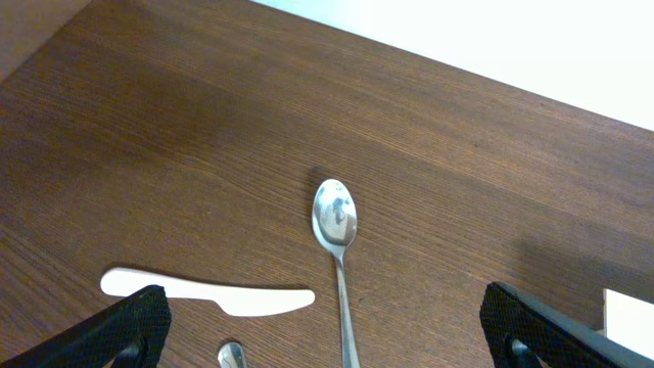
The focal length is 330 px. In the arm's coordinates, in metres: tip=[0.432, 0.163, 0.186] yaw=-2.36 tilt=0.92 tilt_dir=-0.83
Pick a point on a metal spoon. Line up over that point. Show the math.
Metal spoon: pixel (334, 213)
Going straight down, the gripper lands at: (313, 333)
Error right in the image ≈ 0.016 m
Error up in the image ≈ 0.098 m
Image right, in the arm's axes = (cos(yaw), sin(yaw)) = (cos(-2.36), sin(-2.36)) = (-0.710, -0.704)
Image up, in the arm's axes = (-sin(yaw), cos(yaw)) = (0.704, -0.710)
Move = error right × image right + error up × image up = 0.016 × (-0.710, -0.704) + 0.098 × (0.704, -0.710) = (0.058, -0.081) m
New position = tip + move = (0.432, 0.163) + (0.058, -0.081) = (0.490, 0.082) m
Distance to move = √(0.058² + (-0.081)²) = 0.100 m
Lined up to begin with (within 0.02 m)? 0.100 ≥ 0.02, so no
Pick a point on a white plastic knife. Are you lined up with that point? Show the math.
White plastic knife: pixel (243, 302)
Going straight down, the gripper lands at: (313, 333)
Error right in the image ≈ -0.059 m
Error up in the image ≈ 0.023 m
Image right, in the arm's axes = (cos(yaw), sin(yaw)) = (cos(-2.36), sin(-2.36)) = (-0.710, -0.704)
Image up, in the arm's axes = (-sin(yaw), cos(yaw)) = (0.704, -0.710)
Move = error right × image right + error up × image up = -0.059 × (-0.710, -0.704) + 0.023 × (0.704, -0.710) = (0.058, 0.025) m
New position = tip + move = (0.432, 0.163) + (0.058, 0.025) = (0.490, 0.188) m
Distance to move = √(0.058² + 0.025²) = 0.063 m
Lined up (within 0.02 m)? 0.063 ≥ 0.02, so no
